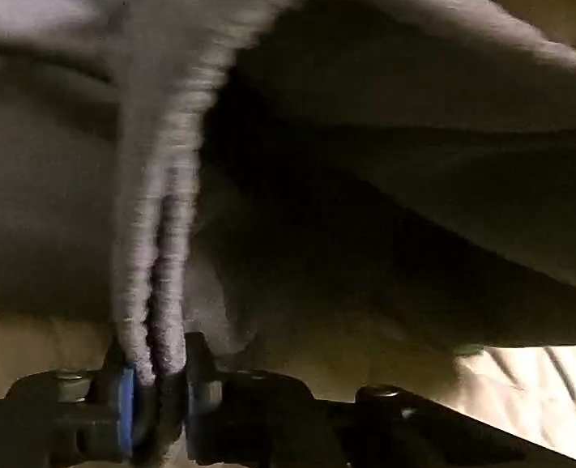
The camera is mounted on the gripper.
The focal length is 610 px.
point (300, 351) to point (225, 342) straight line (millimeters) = 32
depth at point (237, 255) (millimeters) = 179
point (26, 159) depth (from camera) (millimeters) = 189
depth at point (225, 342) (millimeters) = 168
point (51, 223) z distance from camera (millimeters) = 179
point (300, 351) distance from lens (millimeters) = 191
